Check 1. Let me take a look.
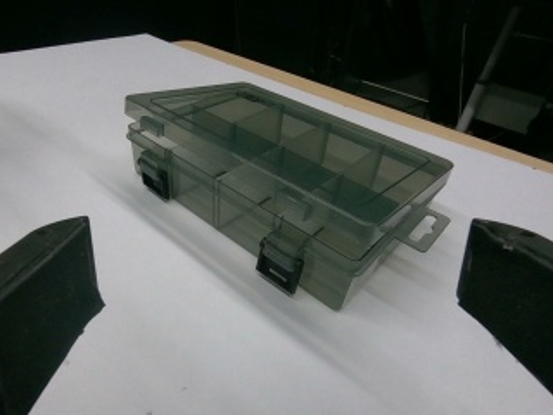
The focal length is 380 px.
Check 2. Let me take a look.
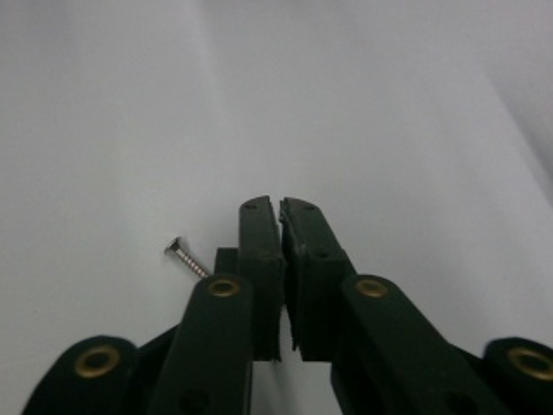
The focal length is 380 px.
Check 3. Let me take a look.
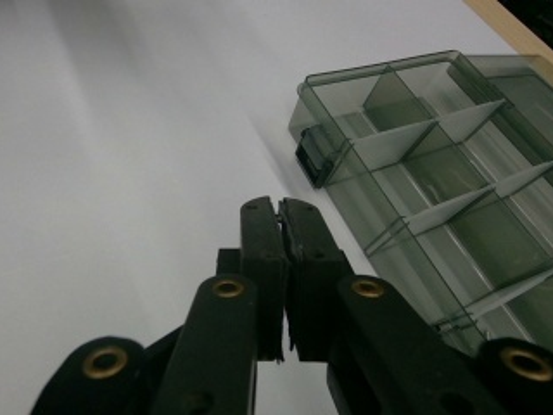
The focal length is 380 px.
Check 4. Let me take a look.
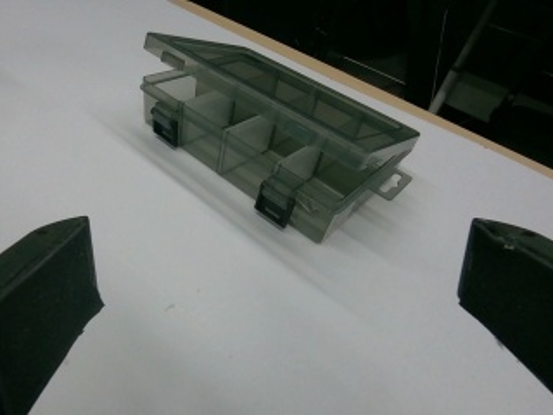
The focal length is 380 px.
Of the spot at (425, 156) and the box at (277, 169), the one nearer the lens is the box at (277, 169).
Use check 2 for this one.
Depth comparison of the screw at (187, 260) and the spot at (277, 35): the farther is the spot at (277, 35).
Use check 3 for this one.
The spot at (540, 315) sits 204 millimetres from the camera.
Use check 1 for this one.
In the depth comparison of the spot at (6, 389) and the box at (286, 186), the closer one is the spot at (6, 389).
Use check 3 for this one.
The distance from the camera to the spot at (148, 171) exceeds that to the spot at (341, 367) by 130 millimetres.
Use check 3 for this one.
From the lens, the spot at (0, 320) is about 150 millimetres away.
